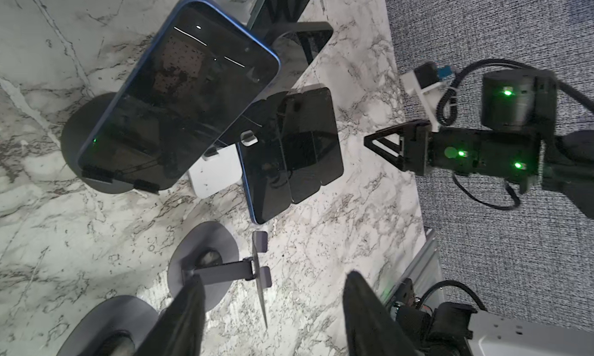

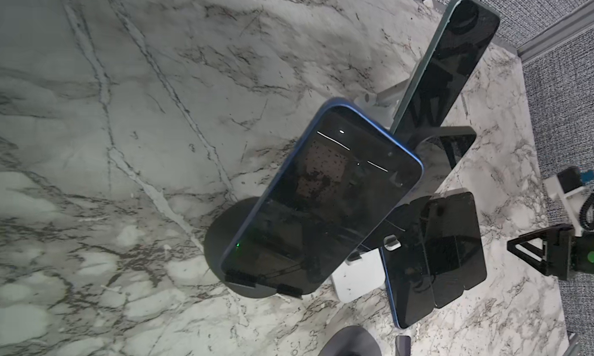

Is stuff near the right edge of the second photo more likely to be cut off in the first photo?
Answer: no
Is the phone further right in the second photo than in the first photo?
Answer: yes
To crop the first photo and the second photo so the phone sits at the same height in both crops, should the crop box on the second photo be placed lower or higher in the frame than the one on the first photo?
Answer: lower
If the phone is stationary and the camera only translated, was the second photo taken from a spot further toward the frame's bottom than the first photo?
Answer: no
